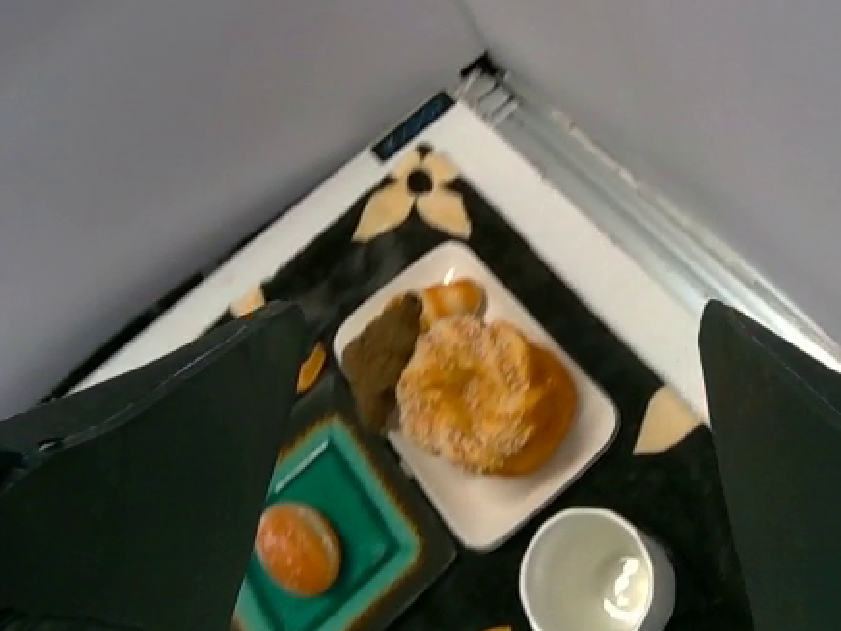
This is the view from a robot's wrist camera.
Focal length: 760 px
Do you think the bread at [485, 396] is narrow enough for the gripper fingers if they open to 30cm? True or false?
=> True
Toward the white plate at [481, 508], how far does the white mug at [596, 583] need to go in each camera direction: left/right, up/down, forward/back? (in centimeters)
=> Left: 8.2cm, up: 1.3cm, forward: 10.2cm
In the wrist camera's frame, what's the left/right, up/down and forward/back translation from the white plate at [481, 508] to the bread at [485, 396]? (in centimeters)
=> Right: 0.5cm, up: 9.4cm, back: 3.2cm
